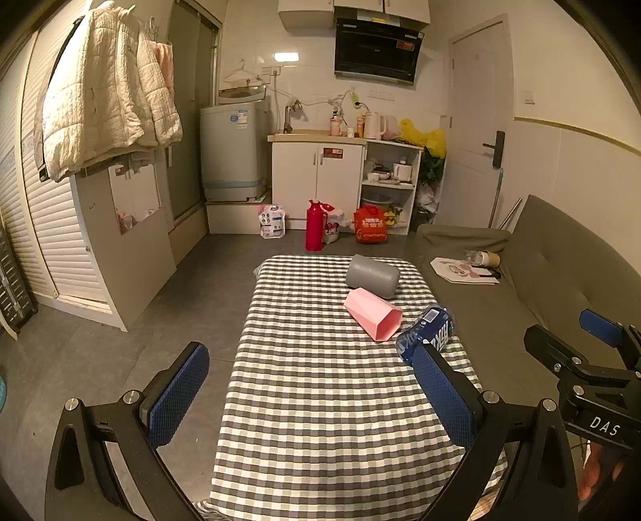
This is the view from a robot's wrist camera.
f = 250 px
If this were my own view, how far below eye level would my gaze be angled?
29°
